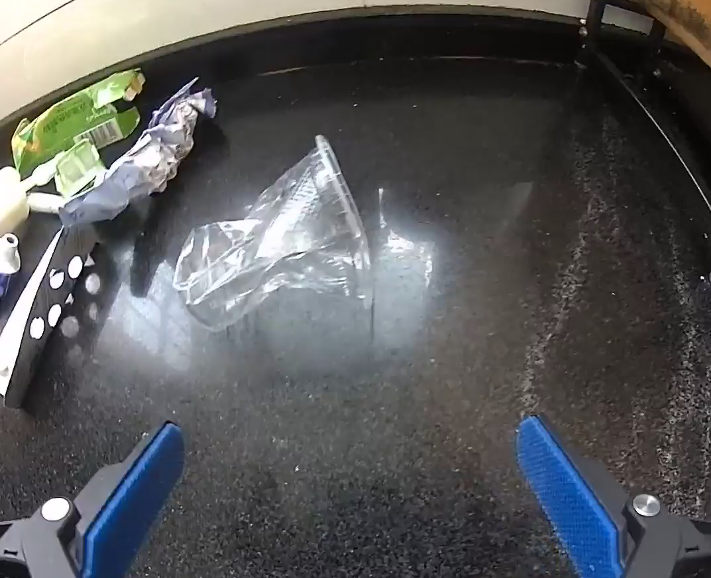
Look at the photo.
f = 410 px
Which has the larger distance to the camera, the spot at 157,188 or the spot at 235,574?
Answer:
spot at 157,188
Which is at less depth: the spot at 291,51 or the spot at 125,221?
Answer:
spot at 125,221
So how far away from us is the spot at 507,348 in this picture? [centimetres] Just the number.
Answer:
18
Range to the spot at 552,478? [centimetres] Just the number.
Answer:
9
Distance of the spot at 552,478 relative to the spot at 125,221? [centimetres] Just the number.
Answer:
26
